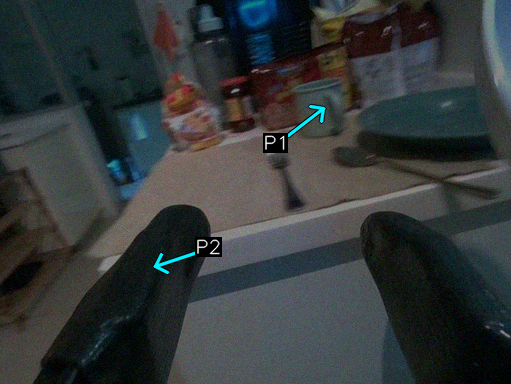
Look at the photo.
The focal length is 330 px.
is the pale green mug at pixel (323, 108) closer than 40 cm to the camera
Nope.
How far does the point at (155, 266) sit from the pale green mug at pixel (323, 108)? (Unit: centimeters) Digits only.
47.3
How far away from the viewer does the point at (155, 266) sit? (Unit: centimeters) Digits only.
6.7
